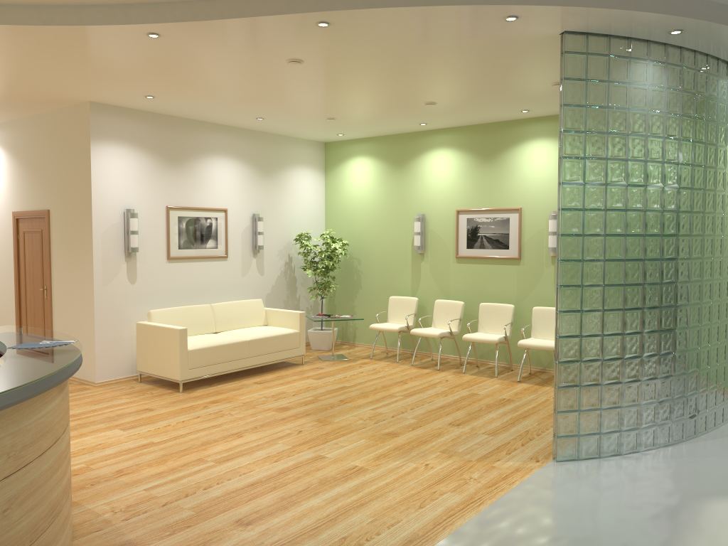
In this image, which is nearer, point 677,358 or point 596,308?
point 596,308

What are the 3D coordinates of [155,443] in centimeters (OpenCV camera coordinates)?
(-180, 147, 543)

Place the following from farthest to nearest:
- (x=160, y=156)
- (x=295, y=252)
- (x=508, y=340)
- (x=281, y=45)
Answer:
(x=295, y=252), (x=508, y=340), (x=160, y=156), (x=281, y=45)

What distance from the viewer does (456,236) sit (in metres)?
9.04

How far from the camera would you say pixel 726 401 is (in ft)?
19.8

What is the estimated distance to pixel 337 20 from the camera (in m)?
4.58

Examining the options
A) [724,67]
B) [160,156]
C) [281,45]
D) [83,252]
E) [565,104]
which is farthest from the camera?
[160,156]

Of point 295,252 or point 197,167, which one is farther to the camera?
point 295,252

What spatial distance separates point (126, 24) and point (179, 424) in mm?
3536

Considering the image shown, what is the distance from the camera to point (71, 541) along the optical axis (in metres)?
3.60

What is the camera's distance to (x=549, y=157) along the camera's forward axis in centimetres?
817

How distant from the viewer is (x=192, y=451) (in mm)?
5239

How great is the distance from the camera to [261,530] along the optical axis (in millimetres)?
3837

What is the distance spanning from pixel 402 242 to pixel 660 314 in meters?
4.85

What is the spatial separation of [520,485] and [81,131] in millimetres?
6222

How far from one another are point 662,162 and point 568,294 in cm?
138

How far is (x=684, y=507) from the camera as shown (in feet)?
13.7

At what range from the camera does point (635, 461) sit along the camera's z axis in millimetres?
5037

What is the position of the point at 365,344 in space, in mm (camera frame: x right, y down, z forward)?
(17, 1154, 10185)

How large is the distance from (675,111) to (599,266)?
1471mm

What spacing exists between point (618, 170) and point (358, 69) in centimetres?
251

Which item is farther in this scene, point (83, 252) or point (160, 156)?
point (160, 156)

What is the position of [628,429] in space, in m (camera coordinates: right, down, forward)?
(2.17, 1.28, 5.18)
